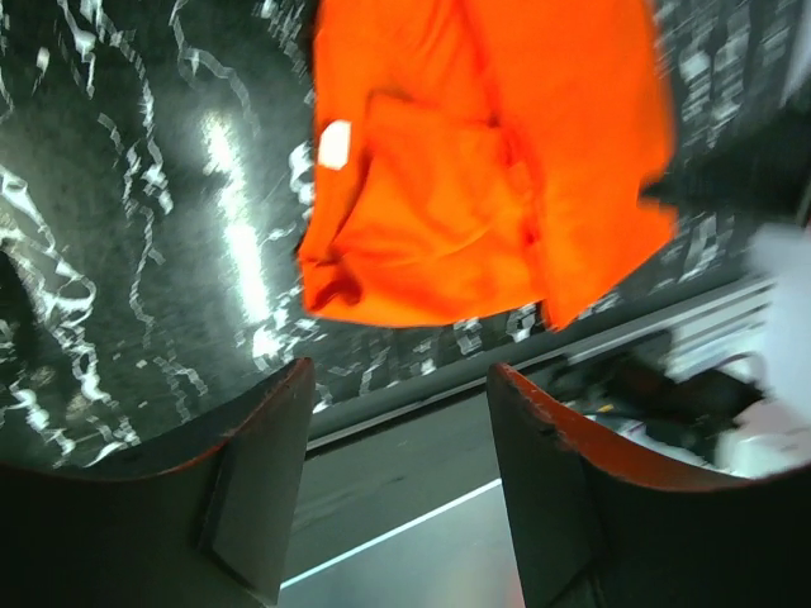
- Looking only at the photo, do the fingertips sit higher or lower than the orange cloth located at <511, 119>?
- lower
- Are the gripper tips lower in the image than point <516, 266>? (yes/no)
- yes
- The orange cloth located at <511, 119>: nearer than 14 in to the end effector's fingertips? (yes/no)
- yes
